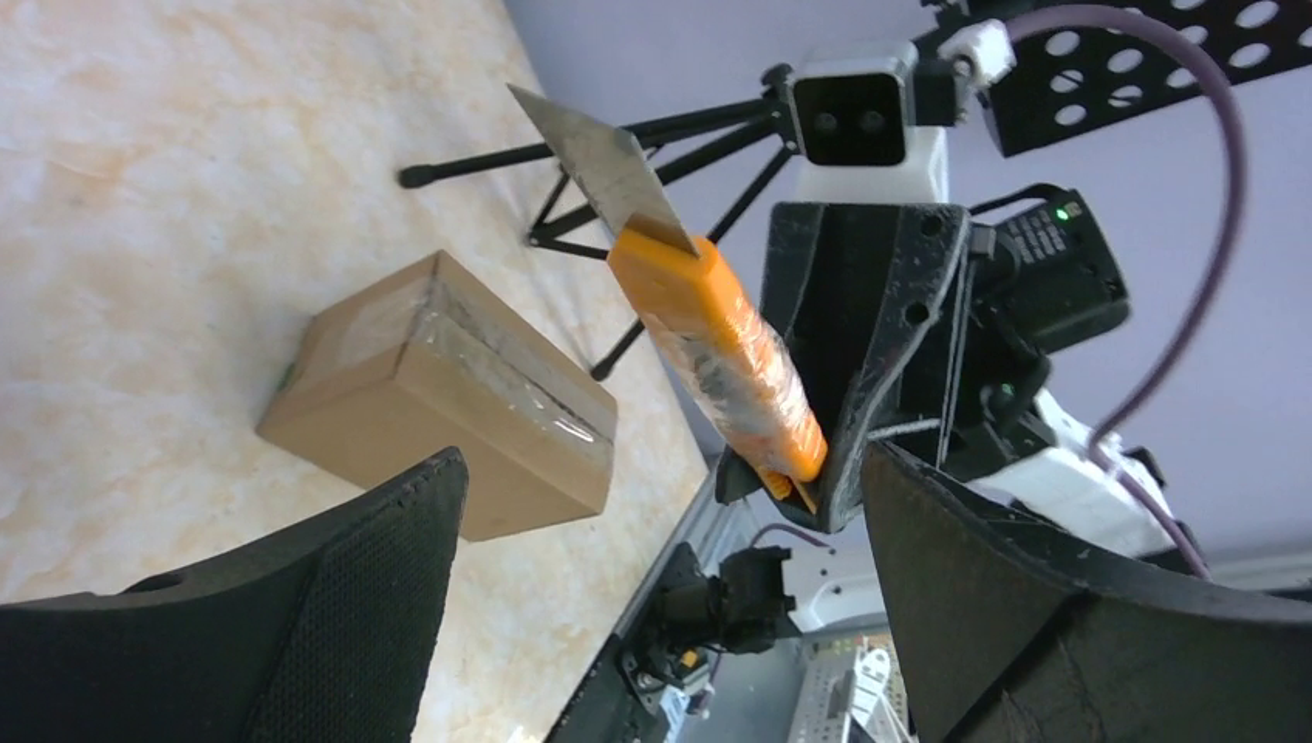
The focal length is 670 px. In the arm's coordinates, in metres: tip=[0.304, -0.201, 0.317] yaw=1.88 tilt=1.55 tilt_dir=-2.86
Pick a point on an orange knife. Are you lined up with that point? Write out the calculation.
Orange knife: pixel (712, 336)
Going straight down, the gripper lands at: (69, 659)
Gap right in the image ≈ -0.020 m, after correcting for the viewing angle (in raw pixels, the point is right of the landing spot)
Gap up in the image ≈ 0.010 m
Image right, in the arm's axes = (cos(yaw), sin(yaw)) = (cos(1.88), sin(1.88)) = (-0.304, 0.953)
Image up, in the arm's axes = (-sin(yaw), cos(yaw)) = (-0.953, -0.304)
Move = gap right · image right + gap up · image up = -0.020 · (-0.304, 0.953) + 0.010 · (-0.953, -0.304) = (-0.003, -0.022) m
New position = tip + move = (0.304, -0.201) + (-0.003, -0.022) = (0.301, -0.223) m
Length of the move = √((-0.003)² + (-0.022)²) = 0.022 m
Lined up (within 0.02 m)? 0.022 ≥ 0.02, so no
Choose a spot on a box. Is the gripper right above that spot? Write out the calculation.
Box: pixel (426, 372)
Going straight down, the gripper lands at: (69, 659)
Gap right in the image ≈ 0.049 m
Gap up in the image ≈ 0.134 m
Image right, in the arm's axes = (cos(yaw), sin(yaw)) = (cos(1.88), sin(1.88)) = (-0.304, 0.953)
Image up, in the arm's axes = (-sin(yaw), cos(yaw)) = (-0.953, -0.304)
Move = gap right · image right + gap up · image up = 0.049 · (-0.304, 0.953) + 0.134 · (-0.953, -0.304) = (-0.143, 0.006) m
New position = tip + move = (0.304, -0.201) + (-0.143, 0.006) = (0.161, -0.195) m
Length of the move = √((-0.143)² + 0.006²) = 0.143 m
Lined up (within 0.02 m)? 0.143 ≥ 0.02, so no
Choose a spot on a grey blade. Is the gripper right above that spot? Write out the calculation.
Grey blade: pixel (599, 150)
Going straight down, the gripper lands at: (69, 659)
Gap right in the image ≈ -0.064 m, after correcting for the viewing angle (in raw pixels, the point is right of the landing spot)
Gap up in the image ≈ 0.013 m
Image right, in the arm's axes = (cos(yaw), sin(yaw)) = (cos(1.88), sin(1.88)) = (-0.304, 0.953)
Image up, in the arm's axes = (-sin(yaw), cos(yaw)) = (-0.953, -0.304)
Move = gap right · image right + gap up · image up = -0.064 · (-0.304, 0.953) + 0.013 · (-0.953, -0.304) = (0.007, -0.065) m
New position = tip + move = (0.304, -0.201) + (0.007, -0.065) = (0.311, -0.266) m
Length of the move = √(0.007² + (-0.065)²) = 0.065 m
Lined up (within 0.02 m)? 0.065 ≥ 0.02, so no
